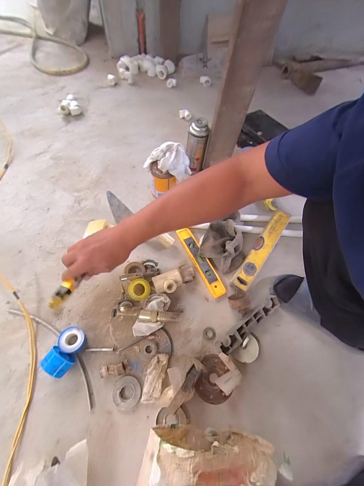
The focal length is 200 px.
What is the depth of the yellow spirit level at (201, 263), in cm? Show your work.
Edge pixels: (182, 229), (221, 296)
Physical span ≈ 21.9 cm
Apparent span = √((221 − 182)² + (296 − 229)²) = 78 px
Depth = focal length × physical span / apparent span = 200 × 21.9 / 78 = 56.2 cm
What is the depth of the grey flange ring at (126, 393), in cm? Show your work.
Edge pixels: (126, 375), (126, 411)
Physical span ≈ 7.6 cm
Apparent span = 411 − 375 = 36 px
Depth = focal length × physical span / apparent span = 200 × 7.6 / 36 = 42.2 cm
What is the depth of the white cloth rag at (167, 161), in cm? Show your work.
Edge pixels: (148, 157), (191, 174)
Physical span ≈ 13.4 cm
Apparent span = √((191 − 148)² + (174 − 157)²) = 46 px
Depth = focal length × physical span / apparent span = 200 × 13.4 / 46 = 58.3 cm
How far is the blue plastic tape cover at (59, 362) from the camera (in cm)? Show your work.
Edge pixels: (70, 354), (50, 376)
Physical span ≈ 6.1 cm
Apparent span = √((70 − 50)² + (376 − 354)²) = 30 px
Depth = focal length × physical span / apparent span = 200 × 6.1 / 30 = 40.7 cm
